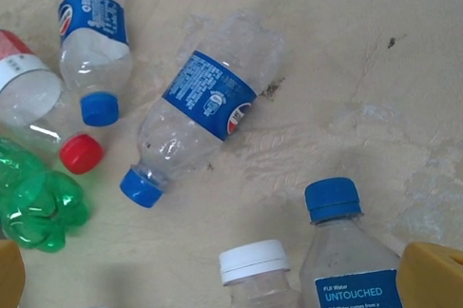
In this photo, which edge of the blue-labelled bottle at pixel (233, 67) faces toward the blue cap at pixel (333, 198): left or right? right
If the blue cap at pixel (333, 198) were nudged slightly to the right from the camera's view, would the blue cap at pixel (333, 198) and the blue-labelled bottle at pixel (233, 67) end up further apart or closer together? further apart
